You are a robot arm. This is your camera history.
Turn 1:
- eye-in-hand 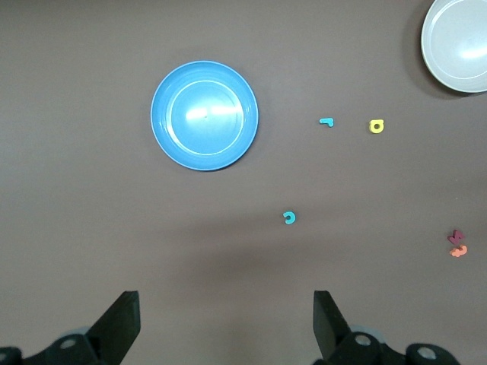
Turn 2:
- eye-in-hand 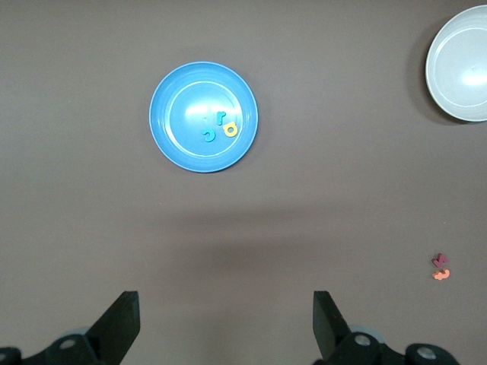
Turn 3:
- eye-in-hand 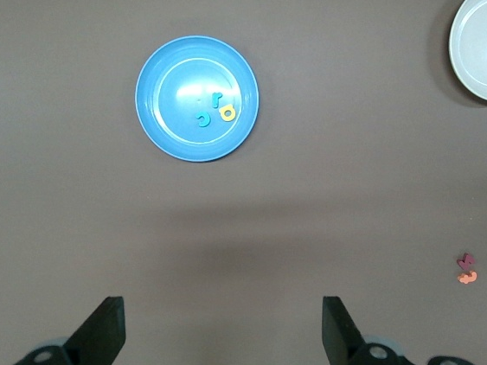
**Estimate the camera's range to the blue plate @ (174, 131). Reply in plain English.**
The depth of the blue plate @ (174, 131) is 555 mm.

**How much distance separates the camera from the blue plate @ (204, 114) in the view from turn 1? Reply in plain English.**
The depth of the blue plate @ (204, 114) in the view from turn 1 is 552 mm.

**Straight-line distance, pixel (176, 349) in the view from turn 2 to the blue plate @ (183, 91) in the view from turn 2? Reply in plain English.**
In the real scene, pixel (176, 349) in the view from turn 2 and the blue plate @ (183, 91) in the view from turn 2 are separated by 530 mm, point to point.

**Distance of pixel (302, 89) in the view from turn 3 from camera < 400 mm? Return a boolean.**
False

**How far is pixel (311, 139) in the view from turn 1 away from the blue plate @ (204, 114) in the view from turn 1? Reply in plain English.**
The estimated distance from the blue plate @ (204, 114) in the view from turn 1 to pixel (311, 139) in the view from turn 1 is 209 mm.

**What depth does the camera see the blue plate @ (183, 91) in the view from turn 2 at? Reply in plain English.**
Seen from the camera, the blue plate @ (183, 91) in the view from turn 2 lies at a depth of 538 mm.

